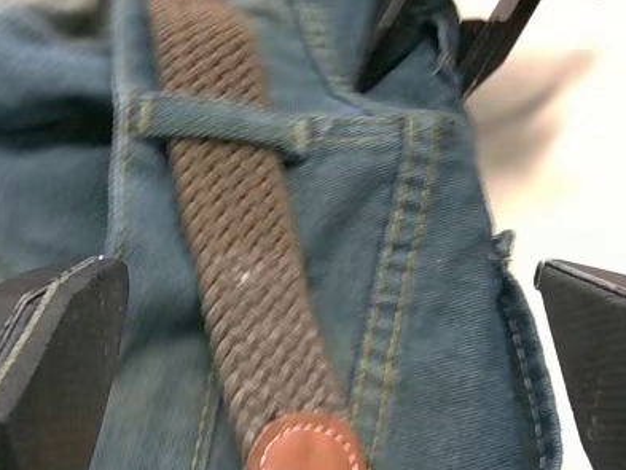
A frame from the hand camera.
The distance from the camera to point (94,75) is 0.201 m.
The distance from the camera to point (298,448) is 0.162 m.
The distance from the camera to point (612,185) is 0.266 m.
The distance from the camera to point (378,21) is 0.233 m.
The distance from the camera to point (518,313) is 0.200 m.
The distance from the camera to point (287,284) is 0.184 m.
